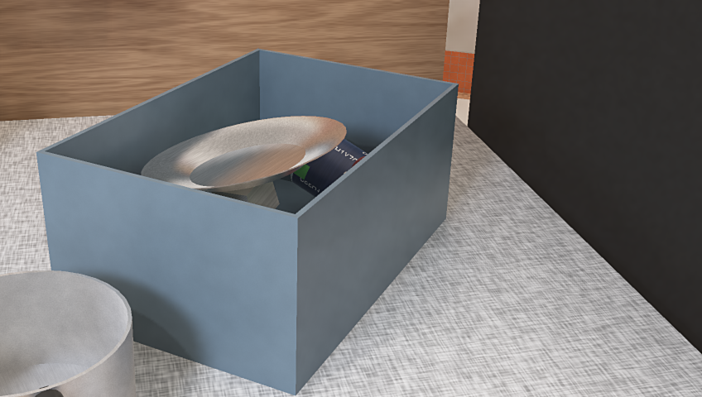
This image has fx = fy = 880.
> More than 90cm between the camera and point (283, 269)?
no
> Which one is deeper in the image, point (236, 114) or point (373, 289)?
point (236, 114)
> What's the distance to the plate seen at (246, 153) from the camera position? Roughly is fine.
89cm
> Camera-to-point (4, 334) range? Roughly is fine.
75cm
